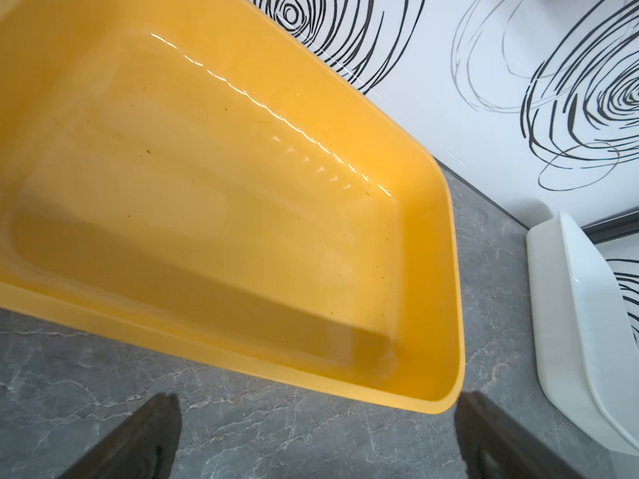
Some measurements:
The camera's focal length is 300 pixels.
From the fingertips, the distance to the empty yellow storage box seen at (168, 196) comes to 18.6cm.
